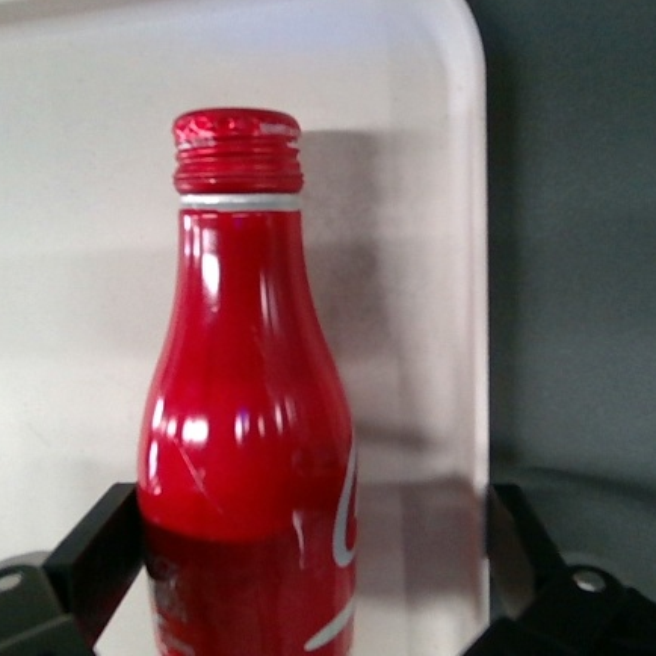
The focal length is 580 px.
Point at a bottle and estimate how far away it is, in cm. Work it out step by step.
Location: (248, 428)
Edges: (153, 382), (340, 382)
Size in the image = 340 - 153 = 187 px
Actual size ≈ 4.2 cm
Distance = focal length · actual size / size in the image = 580 · 4.2 / 187 = 13.0 cm
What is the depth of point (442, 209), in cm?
15.0
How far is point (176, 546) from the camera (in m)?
0.125
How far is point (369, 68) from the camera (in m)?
0.149
